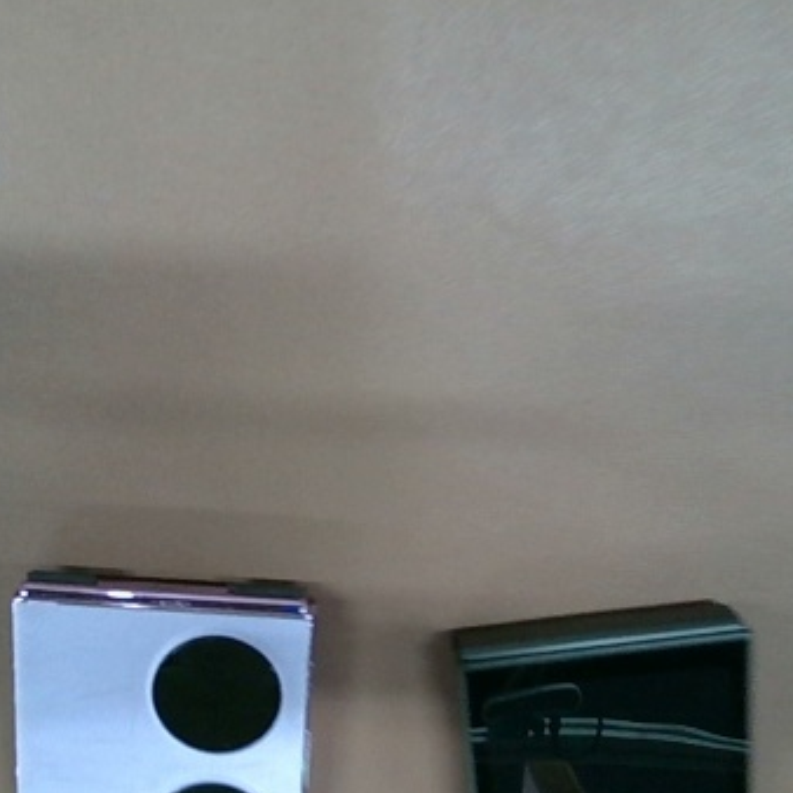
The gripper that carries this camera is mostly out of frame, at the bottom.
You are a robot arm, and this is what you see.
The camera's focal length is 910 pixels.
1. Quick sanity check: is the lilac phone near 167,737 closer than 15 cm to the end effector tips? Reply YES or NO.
YES
